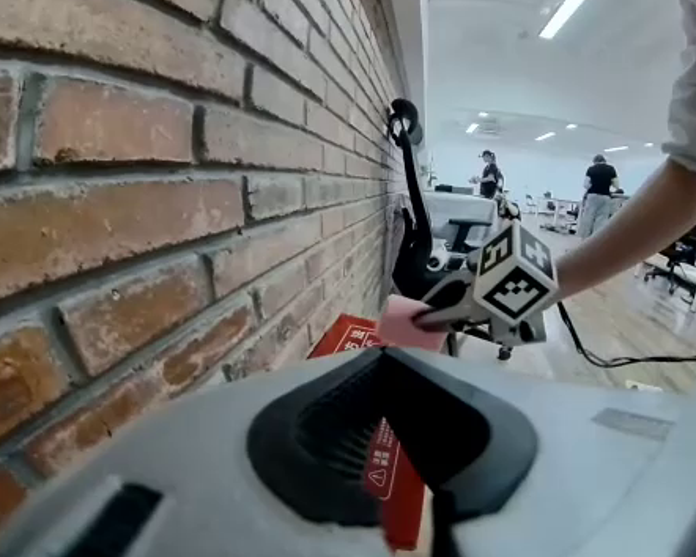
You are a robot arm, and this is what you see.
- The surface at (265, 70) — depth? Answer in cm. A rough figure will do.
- 19 centimeters.
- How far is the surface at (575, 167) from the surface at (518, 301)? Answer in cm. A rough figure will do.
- 614 centimeters.
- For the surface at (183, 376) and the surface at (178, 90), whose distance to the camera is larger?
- The surface at (183, 376).
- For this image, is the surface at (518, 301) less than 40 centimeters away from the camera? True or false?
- True.
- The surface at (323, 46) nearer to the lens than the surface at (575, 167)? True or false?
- True.
